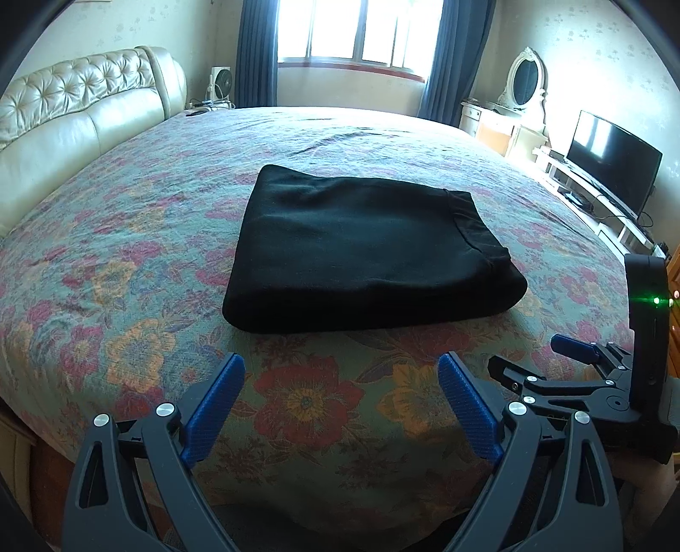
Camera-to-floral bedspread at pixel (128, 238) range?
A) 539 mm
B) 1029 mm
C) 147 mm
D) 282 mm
D) 282 mm
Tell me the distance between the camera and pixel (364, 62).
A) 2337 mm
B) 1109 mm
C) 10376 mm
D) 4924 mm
A) 2337 mm
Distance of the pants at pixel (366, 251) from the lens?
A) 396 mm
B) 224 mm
B) 224 mm
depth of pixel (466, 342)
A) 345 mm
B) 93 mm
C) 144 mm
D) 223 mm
D) 223 mm
